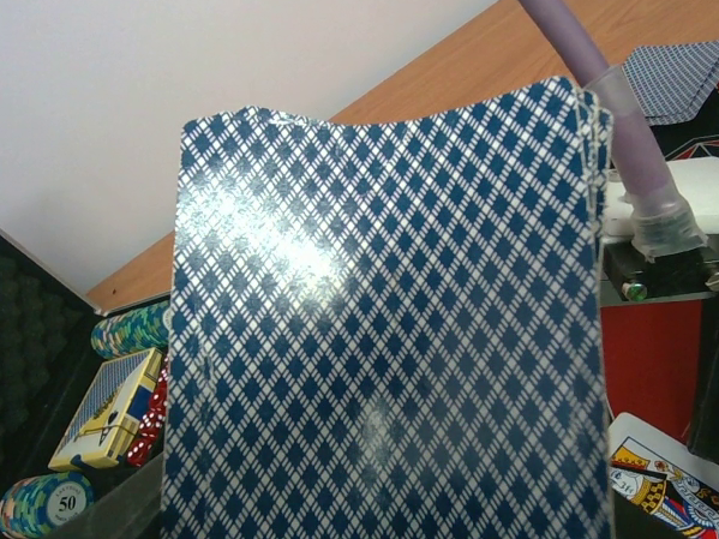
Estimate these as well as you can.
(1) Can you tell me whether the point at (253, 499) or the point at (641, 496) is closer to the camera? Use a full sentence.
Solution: Between the point at (641, 496) and the point at (253, 499), the nearer to the camera turns out to be the point at (253, 499).
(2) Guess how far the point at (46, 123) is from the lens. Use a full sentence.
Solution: Seen from the camera, the point at (46, 123) lies at a depth of 0.474 m.
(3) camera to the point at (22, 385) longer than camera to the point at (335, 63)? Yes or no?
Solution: no
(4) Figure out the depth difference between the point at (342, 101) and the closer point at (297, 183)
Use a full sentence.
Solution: Taking the point at (297, 183) as the reference, the point at (342, 101) is farther away by 0.513 m.
